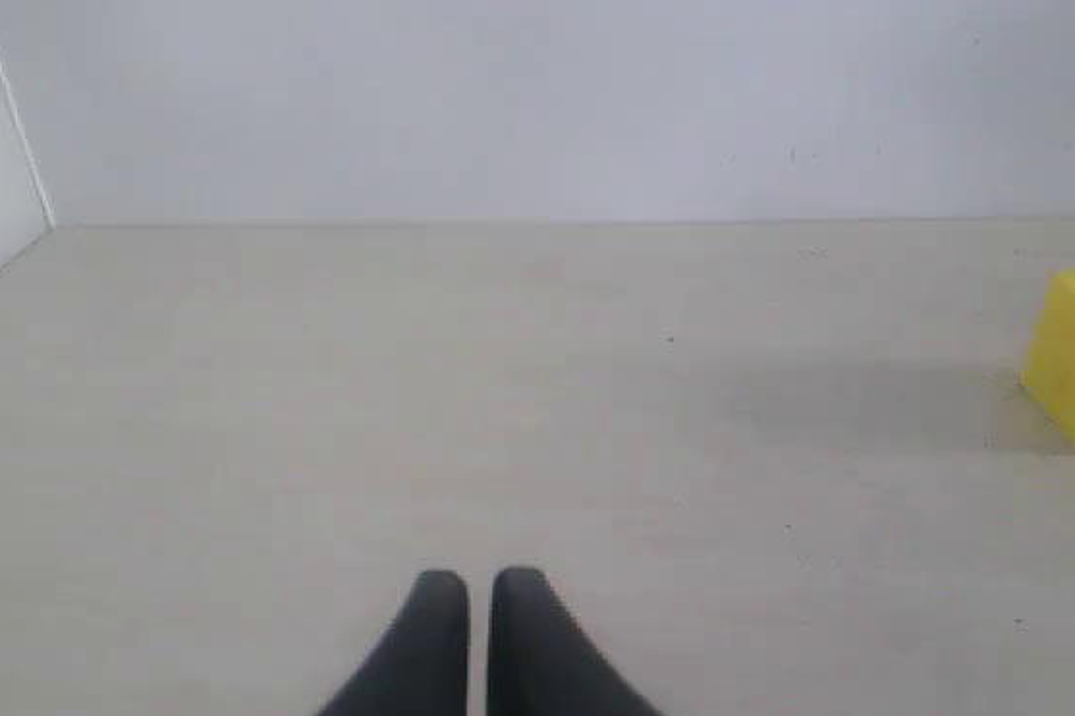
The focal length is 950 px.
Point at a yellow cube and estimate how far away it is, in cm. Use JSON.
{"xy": [1064, 375], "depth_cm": 43.2}
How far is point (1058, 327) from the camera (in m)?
0.435
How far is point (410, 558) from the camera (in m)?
0.392
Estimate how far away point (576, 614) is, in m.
0.359
